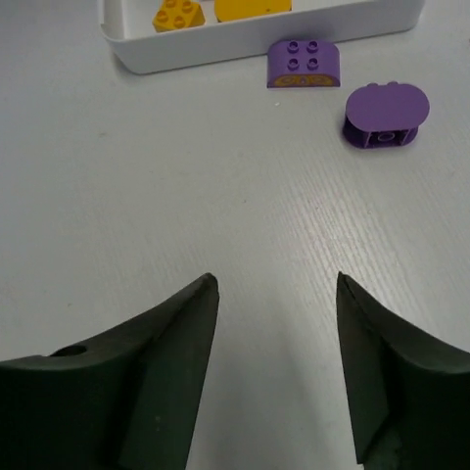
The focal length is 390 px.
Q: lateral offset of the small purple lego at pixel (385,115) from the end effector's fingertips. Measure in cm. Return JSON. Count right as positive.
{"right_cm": 7.5}
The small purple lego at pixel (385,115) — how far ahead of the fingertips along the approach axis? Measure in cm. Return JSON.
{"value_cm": 17.6}
